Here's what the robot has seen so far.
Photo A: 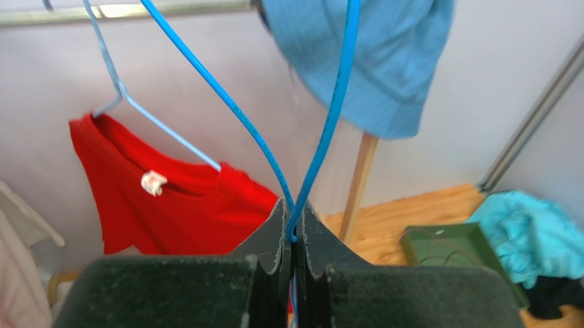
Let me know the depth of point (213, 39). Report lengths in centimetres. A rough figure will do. The camera is 41 cm from point (213, 39).
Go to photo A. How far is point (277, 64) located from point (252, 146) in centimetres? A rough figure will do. Somewhere around 16 cm.
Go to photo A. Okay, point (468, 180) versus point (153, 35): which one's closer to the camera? Going with point (153, 35).
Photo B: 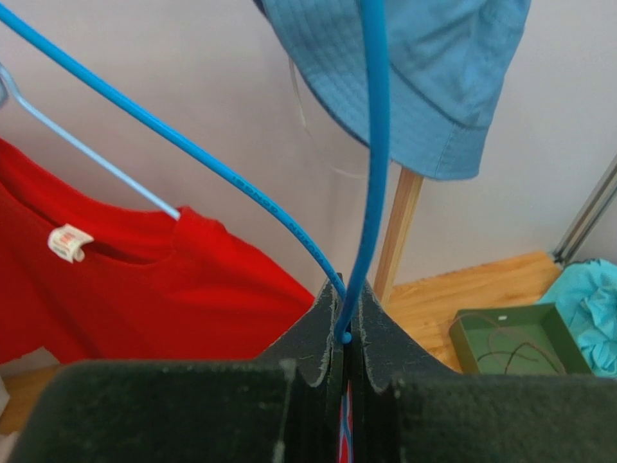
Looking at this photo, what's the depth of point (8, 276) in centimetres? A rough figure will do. It's about 44 cm away.
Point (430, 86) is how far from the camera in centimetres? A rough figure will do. 29 cm from the camera.
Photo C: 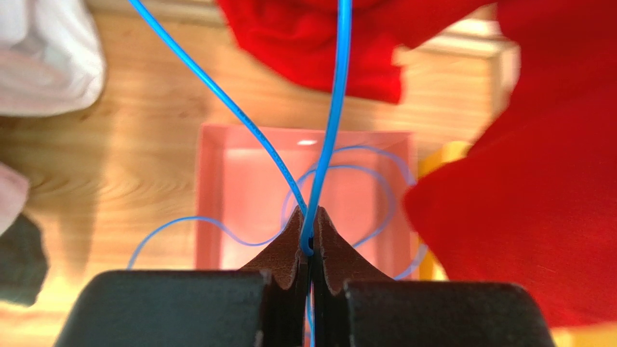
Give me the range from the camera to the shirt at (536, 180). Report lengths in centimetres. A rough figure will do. Roughly 11 cm.
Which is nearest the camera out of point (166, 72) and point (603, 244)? Looks like point (603, 244).
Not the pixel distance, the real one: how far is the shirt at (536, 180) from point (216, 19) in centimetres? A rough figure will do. I get 34 cm.
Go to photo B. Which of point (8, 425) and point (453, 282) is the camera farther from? That's point (453, 282).
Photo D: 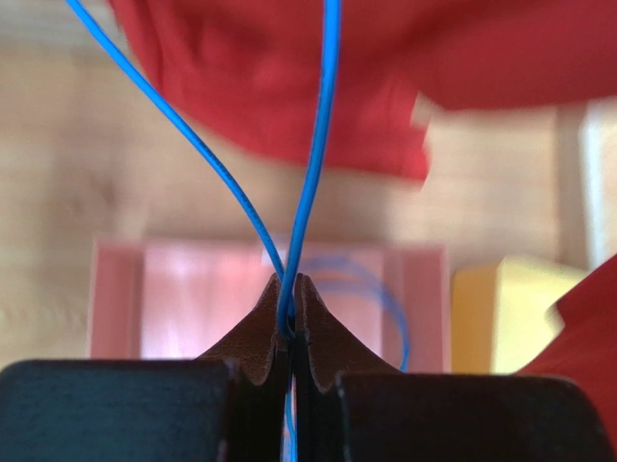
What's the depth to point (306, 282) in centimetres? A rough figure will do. Approximately 14 cm.
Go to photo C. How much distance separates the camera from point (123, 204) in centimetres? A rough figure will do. I'd estimate 30 cm.
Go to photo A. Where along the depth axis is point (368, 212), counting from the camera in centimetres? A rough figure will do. It's roughly 79 cm from the lens.
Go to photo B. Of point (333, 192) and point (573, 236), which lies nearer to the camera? Point (333, 192) is the nearer one.
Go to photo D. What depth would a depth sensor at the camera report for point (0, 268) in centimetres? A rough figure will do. That's 25 cm.
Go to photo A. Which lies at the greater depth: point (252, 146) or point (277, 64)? Point (252, 146) is the more distant one.
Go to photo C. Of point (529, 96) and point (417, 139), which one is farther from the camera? Probably point (417, 139).
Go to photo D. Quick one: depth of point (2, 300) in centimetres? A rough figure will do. Around 25 cm.
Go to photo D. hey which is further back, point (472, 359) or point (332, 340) It would be point (472, 359).
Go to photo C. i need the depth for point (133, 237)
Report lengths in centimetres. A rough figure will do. Approximately 30 cm.
